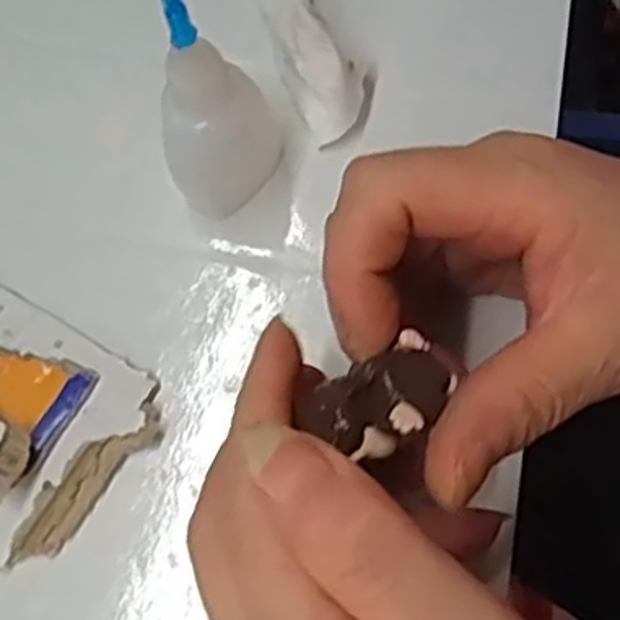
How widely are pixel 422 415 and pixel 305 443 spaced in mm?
30

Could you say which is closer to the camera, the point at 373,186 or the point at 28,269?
the point at 373,186

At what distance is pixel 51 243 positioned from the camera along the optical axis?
11.53 inches

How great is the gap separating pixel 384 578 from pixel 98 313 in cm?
14.1

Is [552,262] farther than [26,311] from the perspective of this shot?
No

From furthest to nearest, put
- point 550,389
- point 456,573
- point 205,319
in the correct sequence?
point 205,319 → point 550,389 → point 456,573

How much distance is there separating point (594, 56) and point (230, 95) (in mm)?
519

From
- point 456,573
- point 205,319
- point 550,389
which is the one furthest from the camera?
point 205,319

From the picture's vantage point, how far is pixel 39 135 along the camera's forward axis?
30.5 cm

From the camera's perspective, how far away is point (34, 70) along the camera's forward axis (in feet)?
1.029

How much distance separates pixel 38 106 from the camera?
1.013 feet

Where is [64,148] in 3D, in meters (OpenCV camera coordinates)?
(-0.080, -0.053, 0.303)

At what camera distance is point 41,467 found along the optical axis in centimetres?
26.6

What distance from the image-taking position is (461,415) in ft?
0.646

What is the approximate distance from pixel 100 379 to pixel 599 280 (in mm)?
147

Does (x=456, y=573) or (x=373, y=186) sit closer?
(x=456, y=573)

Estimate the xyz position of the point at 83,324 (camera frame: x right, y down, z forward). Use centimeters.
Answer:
(-6.7, 0.4, 28.4)

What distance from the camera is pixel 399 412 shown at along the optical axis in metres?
0.197

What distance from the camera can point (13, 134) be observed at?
30.6 cm

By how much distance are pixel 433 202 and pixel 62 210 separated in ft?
0.463

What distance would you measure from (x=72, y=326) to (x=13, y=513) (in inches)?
2.16

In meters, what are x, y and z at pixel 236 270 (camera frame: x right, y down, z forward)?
(-0.022, -0.012, 0.284)

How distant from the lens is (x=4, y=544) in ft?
0.863
